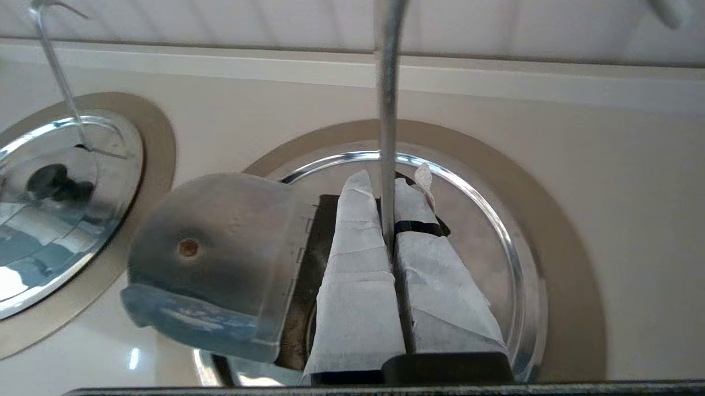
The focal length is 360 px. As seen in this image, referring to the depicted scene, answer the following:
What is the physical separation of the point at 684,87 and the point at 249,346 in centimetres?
36.9

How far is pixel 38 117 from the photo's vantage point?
0.44 meters

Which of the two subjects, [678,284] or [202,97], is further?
[202,97]

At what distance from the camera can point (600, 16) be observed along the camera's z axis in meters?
0.26

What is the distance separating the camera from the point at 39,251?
335mm

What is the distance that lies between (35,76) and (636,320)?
72.1 centimetres

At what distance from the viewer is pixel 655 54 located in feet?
0.89

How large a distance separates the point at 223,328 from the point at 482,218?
0.658 ft

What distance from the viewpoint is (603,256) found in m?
0.24

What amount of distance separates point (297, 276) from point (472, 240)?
0.436ft

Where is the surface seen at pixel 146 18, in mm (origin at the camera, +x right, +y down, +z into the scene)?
(-235, -204, 396)

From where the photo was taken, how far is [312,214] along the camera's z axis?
291mm

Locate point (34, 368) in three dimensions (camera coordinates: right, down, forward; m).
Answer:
(-0.258, 0.137, 0.284)

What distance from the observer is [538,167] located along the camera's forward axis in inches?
11.07

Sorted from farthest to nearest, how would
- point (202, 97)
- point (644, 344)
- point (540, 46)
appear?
point (202, 97) → point (540, 46) → point (644, 344)

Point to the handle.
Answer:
(388, 83)

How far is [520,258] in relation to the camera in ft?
0.80

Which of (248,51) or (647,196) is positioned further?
(248,51)
